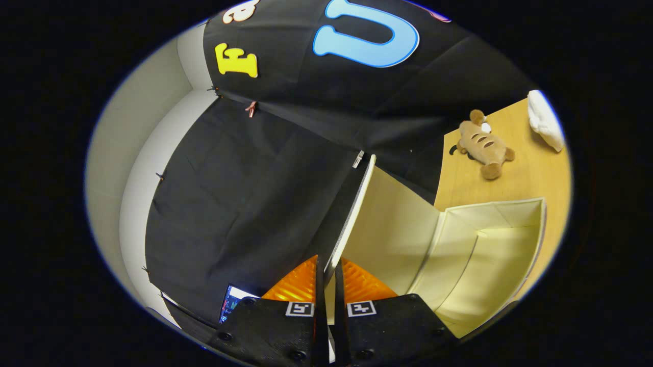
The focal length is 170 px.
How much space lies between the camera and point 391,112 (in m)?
0.626

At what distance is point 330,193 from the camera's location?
0.840 meters

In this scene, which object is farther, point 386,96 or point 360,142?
point 360,142

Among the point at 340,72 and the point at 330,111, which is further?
the point at 330,111

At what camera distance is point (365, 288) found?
0.087 m

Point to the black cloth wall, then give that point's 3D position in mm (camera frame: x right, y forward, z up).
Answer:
(245, 193), at (-439, 785, -20)

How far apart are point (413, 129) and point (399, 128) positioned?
0.070 metres

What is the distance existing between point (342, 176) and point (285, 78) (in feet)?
2.139

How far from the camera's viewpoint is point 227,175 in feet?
2.594

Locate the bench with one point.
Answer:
[530,168]

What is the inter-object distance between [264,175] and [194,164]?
50.4 cm

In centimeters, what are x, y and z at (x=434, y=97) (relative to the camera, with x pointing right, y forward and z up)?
(37.6, 42.6, 38.7)

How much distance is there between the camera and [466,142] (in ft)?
1.221

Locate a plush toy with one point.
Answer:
(482, 145)

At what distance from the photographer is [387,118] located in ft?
2.217

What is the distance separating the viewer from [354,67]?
447 mm

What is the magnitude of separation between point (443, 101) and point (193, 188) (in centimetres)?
130.4

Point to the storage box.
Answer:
(490,255)

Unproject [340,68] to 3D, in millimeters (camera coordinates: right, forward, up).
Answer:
(36, 473, 531)

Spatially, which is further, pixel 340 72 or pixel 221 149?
pixel 221 149

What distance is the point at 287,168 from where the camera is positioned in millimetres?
844
